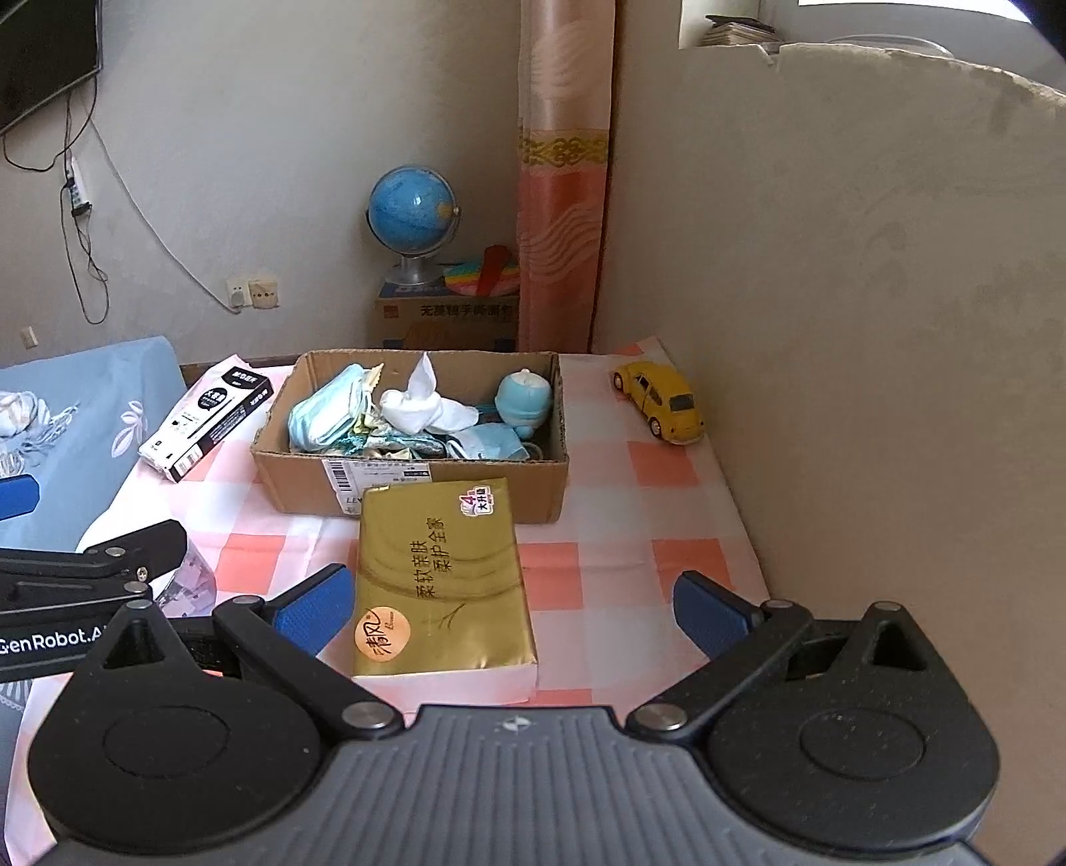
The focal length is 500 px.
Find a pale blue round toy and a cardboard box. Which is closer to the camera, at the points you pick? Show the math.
Pale blue round toy: at (526, 396), depth: about 39.1 cm
Cardboard box: at (500, 471), depth: about 32.2 cm
Comparison: 32.2 < 39.1
Closer: cardboard box
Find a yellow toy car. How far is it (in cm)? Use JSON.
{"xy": [659, 400], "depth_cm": 43.4}
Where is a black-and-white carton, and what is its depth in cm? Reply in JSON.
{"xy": [210, 416], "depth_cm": 43.0}
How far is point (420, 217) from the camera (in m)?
0.976
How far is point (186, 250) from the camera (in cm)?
112.0
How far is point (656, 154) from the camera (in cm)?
53.6
